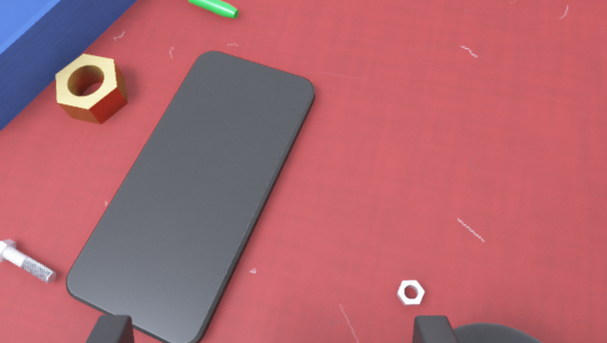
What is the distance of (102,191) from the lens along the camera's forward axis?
257 millimetres

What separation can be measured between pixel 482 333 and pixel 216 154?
142 mm

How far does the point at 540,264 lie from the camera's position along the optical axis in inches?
9.10

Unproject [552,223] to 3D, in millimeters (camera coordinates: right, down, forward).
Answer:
(112, 23, 238)

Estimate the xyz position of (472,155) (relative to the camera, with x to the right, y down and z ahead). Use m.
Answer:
(0.082, -0.008, 0.254)

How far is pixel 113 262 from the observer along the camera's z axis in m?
0.233

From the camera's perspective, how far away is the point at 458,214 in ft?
0.795

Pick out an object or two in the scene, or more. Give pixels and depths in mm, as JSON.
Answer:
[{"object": "plug", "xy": [207, 2], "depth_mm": 295}, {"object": "nut", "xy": [416, 288], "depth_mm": 226}, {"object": "bolt", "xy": [23, 260], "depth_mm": 236}, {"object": "phone", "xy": [192, 199], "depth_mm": 243}]

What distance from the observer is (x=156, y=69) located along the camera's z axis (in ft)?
0.939

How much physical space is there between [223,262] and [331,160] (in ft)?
0.240

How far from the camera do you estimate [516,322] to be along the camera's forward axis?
222mm

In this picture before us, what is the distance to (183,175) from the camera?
249 mm

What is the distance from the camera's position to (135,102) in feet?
0.911
